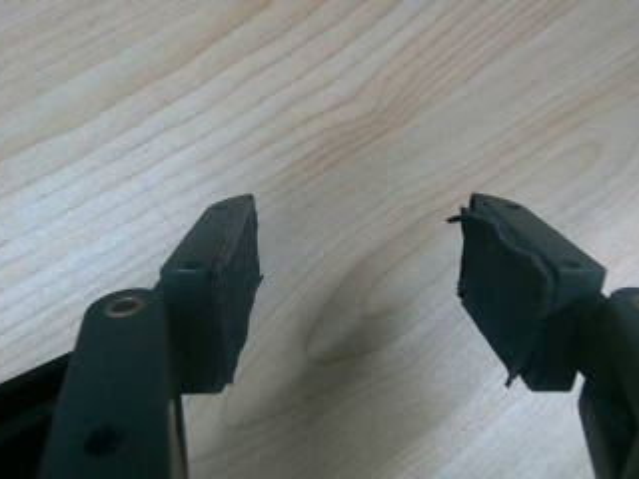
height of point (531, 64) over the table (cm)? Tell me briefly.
Its height is 0.0 cm.

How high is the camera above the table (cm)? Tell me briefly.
It's 13.3 cm up.

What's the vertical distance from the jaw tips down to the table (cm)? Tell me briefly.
The tips are 3.2 cm up.

